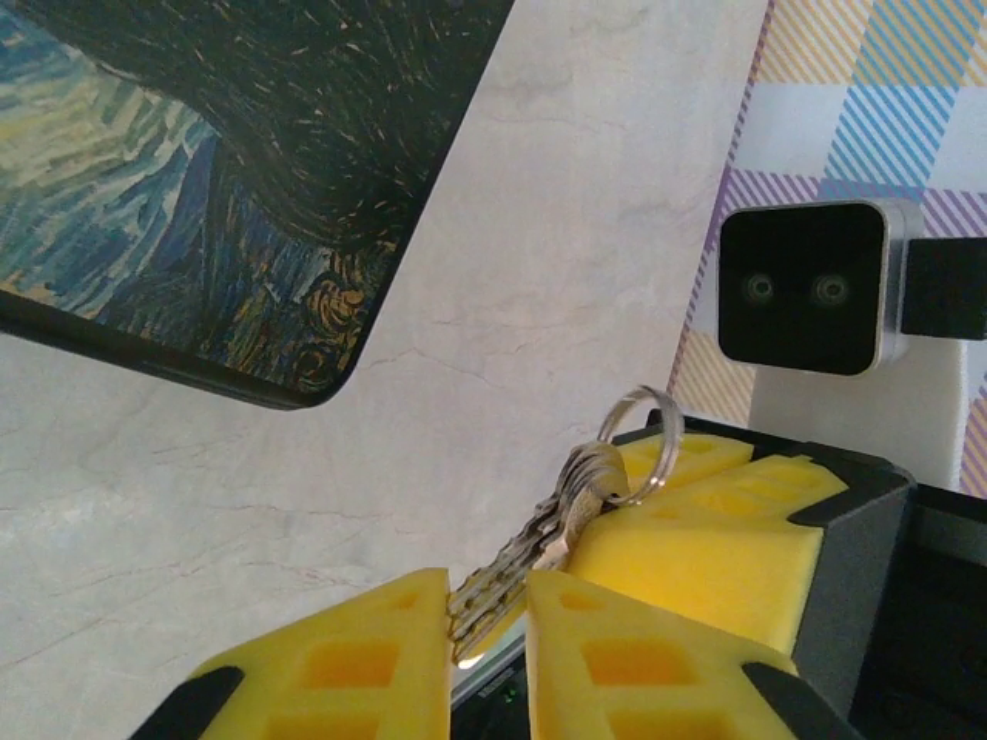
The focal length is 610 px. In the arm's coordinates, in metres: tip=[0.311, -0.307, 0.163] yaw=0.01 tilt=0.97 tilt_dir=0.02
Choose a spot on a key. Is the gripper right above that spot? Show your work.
Key: pixel (517, 563)
Going straight down, the gripper lands at: (489, 601)
Gap right in the image ≈ 0.004 m
Gap up in the image ≈ 0.005 m
Image right, in the arm's axes = (cos(yaw), sin(yaw)) = (cos(0.01), sin(0.01)) = (1.000, 0.010)
Image up, in the arm's axes = (-sin(yaw), cos(yaw)) = (-0.010, 1.000)
Move = gap right × image right + gap up × image up = 0.004 × (1.000, 0.010) + 0.005 × (-0.010, 1.000) = (0.004, 0.005) m
New position = tip + move = (0.311, -0.307) + (0.004, 0.005) = (0.315, -0.302) m
Distance to move = √(0.004² + 0.005²) = 0.006 m
Lined up (within 0.02 m)? 0.006 < 0.02, so yes
